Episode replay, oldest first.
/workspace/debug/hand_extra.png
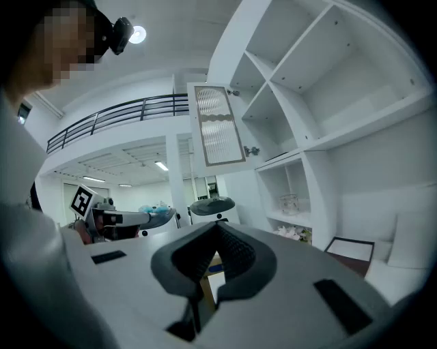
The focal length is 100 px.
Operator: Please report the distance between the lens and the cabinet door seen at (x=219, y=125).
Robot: 21.2 inches.
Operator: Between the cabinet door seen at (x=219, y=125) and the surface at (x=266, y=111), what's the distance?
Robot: Straight line: 11.6 inches.
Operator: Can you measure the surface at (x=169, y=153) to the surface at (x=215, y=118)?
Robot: I get 59.8 inches.
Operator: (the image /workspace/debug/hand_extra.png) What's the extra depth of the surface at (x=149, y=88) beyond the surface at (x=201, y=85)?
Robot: The gap is 64.0 inches.
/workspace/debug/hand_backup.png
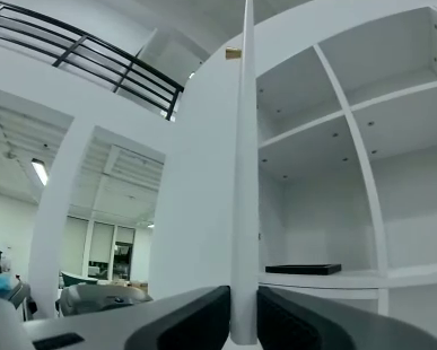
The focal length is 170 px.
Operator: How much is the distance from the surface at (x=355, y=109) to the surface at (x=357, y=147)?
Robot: I get 3.5 inches.
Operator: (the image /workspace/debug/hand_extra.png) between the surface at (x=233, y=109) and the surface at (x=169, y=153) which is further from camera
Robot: My answer is the surface at (x=169, y=153).
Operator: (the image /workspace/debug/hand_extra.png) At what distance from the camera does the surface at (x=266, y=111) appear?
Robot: I'd estimate 20.6 inches.
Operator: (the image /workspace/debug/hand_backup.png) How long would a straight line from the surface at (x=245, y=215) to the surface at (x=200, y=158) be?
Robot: Around 44.0 inches.
